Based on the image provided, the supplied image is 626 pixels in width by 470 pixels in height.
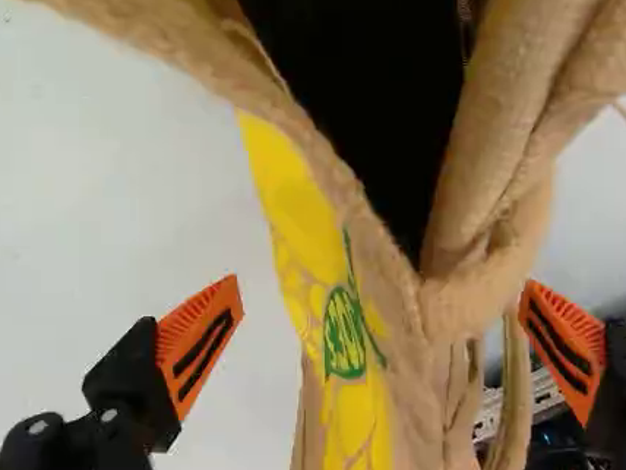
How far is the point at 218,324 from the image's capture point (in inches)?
5.37

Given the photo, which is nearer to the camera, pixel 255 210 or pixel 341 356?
pixel 341 356

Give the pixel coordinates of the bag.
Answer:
(408, 425)

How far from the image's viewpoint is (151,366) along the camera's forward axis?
10.4 centimetres

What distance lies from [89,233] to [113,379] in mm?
358

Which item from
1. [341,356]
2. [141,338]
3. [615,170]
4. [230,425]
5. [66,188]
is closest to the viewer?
[141,338]

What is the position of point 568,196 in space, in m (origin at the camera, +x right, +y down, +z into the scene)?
(0.275, -0.040, 0.334)

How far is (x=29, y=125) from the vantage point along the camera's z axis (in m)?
0.356

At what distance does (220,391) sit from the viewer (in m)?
0.553

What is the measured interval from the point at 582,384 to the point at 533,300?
0.032 meters

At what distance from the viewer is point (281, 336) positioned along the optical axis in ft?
1.553

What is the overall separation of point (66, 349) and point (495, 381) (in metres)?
0.580

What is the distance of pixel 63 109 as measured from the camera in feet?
1.131

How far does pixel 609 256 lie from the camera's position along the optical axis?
1.224 feet

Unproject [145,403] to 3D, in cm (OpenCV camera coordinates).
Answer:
(-4.1, 4.2, 9.8)

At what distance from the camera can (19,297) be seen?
0.471 meters

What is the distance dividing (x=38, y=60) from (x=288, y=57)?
21.4 cm

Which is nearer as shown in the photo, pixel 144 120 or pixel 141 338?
pixel 141 338
